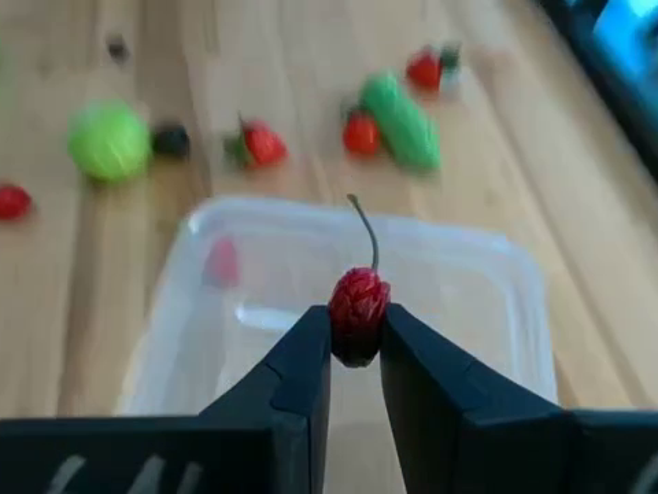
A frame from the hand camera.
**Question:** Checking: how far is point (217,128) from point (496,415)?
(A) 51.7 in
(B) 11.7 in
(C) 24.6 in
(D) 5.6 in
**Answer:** (B) 11.7 in

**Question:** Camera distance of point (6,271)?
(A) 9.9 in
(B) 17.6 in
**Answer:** (A) 9.9 in

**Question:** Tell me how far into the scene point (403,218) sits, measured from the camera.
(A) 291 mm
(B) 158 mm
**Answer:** (A) 291 mm

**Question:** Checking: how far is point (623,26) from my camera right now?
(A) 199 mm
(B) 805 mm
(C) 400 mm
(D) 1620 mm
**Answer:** (C) 400 mm

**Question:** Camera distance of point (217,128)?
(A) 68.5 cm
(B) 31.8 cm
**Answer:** (B) 31.8 cm

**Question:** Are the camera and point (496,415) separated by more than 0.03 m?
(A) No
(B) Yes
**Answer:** (B) Yes

